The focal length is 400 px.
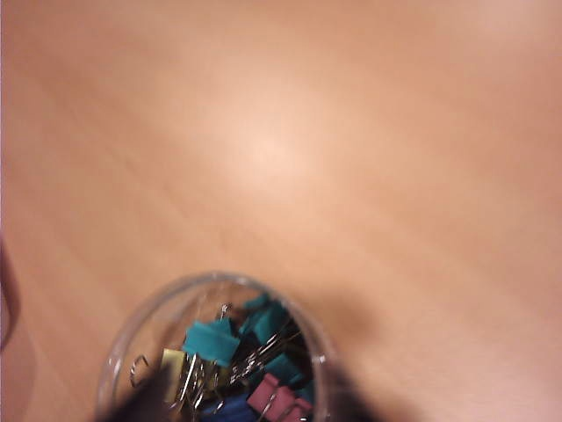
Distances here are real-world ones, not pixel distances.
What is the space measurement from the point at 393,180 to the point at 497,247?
2.76 inches

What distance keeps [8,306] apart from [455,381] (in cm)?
30.0

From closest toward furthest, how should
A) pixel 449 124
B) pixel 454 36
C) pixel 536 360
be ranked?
pixel 536 360 → pixel 449 124 → pixel 454 36

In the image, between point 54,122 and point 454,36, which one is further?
point 54,122

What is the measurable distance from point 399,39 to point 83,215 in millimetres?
275

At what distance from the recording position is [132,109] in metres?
0.344

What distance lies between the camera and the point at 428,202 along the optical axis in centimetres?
24.2

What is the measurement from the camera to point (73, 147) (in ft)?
1.124

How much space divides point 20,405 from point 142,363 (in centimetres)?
8.9

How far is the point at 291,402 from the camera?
0.186m

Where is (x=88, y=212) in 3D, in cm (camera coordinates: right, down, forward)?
(-15.2, 0.2, 30.8)

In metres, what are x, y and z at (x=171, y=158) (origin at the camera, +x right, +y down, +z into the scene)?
(-0.089, -0.039, 0.309)

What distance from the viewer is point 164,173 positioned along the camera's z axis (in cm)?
30.4

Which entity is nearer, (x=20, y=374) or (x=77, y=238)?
(x=20, y=374)

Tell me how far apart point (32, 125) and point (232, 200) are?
226mm

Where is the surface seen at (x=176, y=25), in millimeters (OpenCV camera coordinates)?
(-103, -172, 376)

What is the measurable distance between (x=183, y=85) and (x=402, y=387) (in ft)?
0.917

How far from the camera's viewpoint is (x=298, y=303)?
0.236 m

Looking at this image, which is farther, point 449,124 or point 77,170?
point 77,170

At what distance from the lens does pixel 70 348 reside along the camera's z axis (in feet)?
0.862

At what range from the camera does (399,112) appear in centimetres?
27.5

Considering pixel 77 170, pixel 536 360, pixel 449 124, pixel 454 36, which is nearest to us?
pixel 536 360

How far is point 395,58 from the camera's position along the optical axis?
0.295 m
